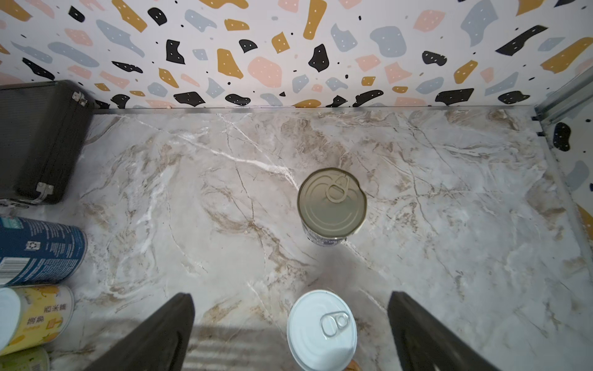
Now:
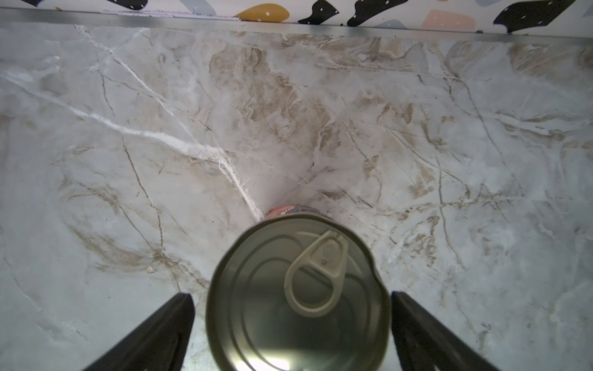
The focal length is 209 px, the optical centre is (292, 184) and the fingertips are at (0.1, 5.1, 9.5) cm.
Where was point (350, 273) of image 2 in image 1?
[352, 187]
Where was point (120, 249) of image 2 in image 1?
[230, 220]
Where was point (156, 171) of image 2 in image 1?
[252, 179]
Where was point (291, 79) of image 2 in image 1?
[323, 132]
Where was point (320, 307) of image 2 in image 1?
[339, 199]
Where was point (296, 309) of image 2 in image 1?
[330, 199]
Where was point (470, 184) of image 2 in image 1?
[433, 184]
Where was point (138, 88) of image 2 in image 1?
[244, 140]
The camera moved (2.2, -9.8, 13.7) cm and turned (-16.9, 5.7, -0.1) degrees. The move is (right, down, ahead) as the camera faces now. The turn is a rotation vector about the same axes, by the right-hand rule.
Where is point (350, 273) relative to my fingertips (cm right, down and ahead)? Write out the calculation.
In image 1: (352, 187)
Lens distortion: small
With the camera's turn undone = (352, 187) rotated by (16.9, -5.7, 0.1) degrees = (332, 124)
Parallax in y = 124 − 273 = -149 px
Pixels from centre = 124 − 184 = -60 px
Depth = (focal length × move down − pixels from centre × move ahead) ÷ parallax = (209 × (-9.8) − (-60) × 13.7) ÷ (-149) = (-2048.2 − (-822)) ÷ (-149) = -1226.2 ÷ (-149) = 8.2 cm
Right of the camera ≈ 2.3 cm
Down from the camera ≈ 3.3 cm
Offset = (right, down, depth) − fingertips = (2.3, 3.3, 8.2) − (0.1, 5.1, 9.5) = (2.2, -1.8, -1.3) cm
Between the fingers? no
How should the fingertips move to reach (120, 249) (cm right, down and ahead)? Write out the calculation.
In image 1: (230, 220)
Lens distortion: small
With the camera's turn undone = (230, 220) rotated by (16.9, -5.7, 0.1) degrees = (207, 158)
Parallax in y = 158 − 249 = -91 px
Pixels from centre = 158 − 184 = -26 px
Depth = (focal length × move down − pixels from centre × move ahead) ÷ parallax = (209 × (-9.8) − (-26) × 13.7) ÷ (-91) = (-2048.2 − (-356.2)) ÷ (-91) = -1692 ÷ (-91) = 18.6 cm
Right of the camera ≈ -15.3 cm
Down from the camera ≈ 5.4 cm
Offset = (right, down, depth) − fingertips = (-15.3, 5.4, 18.6) − (0.1, 5.1, 9.5) = (-15.4, 0.3, 9.1) cm
Between the fingers? no
